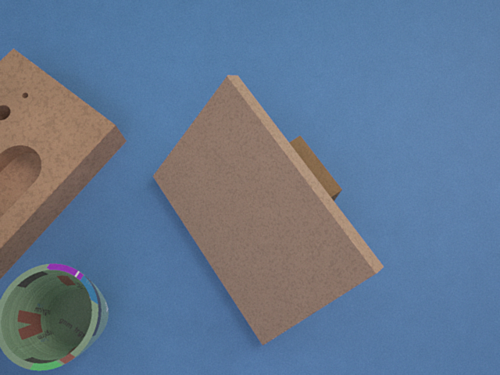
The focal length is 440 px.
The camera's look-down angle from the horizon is 73 degrees.
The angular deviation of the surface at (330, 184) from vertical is 90 degrees.
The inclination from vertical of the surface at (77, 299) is 90 degrees.
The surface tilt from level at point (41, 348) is 79 degrees.
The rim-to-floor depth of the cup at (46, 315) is 4.6 centimetres.
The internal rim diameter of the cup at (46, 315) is 5.4 centimetres.
